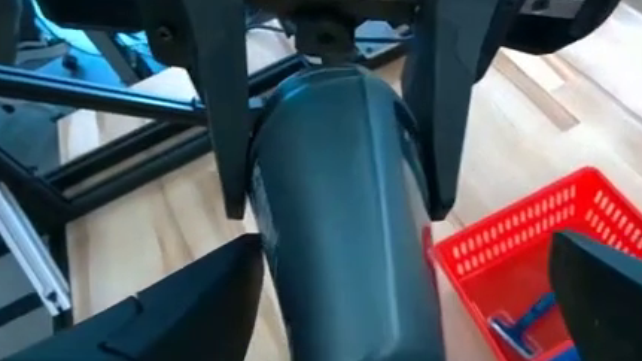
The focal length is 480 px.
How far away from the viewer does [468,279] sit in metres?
0.408

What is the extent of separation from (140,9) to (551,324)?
0.360 metres

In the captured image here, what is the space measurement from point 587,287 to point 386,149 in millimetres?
47

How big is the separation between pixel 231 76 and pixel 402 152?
0.047 metres

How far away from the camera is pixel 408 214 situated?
76 mm

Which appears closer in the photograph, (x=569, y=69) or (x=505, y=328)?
(x=505, y=328)

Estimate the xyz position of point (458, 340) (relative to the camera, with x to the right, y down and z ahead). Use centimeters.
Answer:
(11.1, 13.0, 38.4)

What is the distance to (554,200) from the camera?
1.264ft

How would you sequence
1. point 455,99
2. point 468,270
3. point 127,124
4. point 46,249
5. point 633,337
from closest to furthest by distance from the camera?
point 633,337 < point 455,99 < point 468,270 < point 46,249 < point 127,124

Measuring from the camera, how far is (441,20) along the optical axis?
0.126m

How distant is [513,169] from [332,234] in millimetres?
433

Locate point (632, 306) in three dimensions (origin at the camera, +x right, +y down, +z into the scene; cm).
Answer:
(5.1, 2.1, 7.4)

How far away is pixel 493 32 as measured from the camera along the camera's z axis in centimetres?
14.6

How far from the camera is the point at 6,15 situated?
5.145 feet

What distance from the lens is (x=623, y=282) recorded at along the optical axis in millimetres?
76

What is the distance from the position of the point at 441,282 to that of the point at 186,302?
0.371 m

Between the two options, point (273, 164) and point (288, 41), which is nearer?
point (273, 164)

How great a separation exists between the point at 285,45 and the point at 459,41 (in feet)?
1.856

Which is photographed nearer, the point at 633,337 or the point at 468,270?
the point at 633,337

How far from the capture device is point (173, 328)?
69 millimetres

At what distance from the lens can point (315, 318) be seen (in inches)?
2.56

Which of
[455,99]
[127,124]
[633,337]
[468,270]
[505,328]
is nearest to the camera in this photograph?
[633,337]

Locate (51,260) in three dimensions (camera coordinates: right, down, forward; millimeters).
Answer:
(-271, 81, 519)
